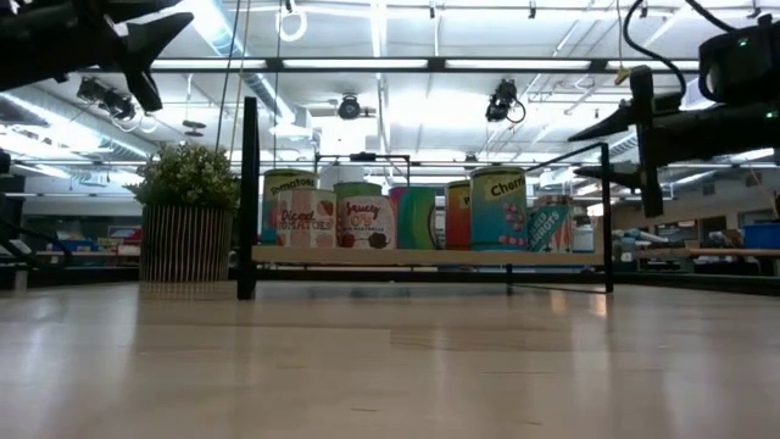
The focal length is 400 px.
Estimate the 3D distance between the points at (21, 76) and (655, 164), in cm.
68.1
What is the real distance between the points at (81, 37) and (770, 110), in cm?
68.7
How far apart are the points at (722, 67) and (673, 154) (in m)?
0.103
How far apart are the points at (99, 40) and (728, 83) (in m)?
0.677
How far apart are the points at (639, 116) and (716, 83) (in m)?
0.086
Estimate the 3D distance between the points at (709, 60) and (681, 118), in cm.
7.7
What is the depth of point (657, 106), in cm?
50.4
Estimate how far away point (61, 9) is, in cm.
37.2
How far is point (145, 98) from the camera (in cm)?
44.5
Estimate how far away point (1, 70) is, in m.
0.366
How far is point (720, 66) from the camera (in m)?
0.441
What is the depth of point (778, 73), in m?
0.411
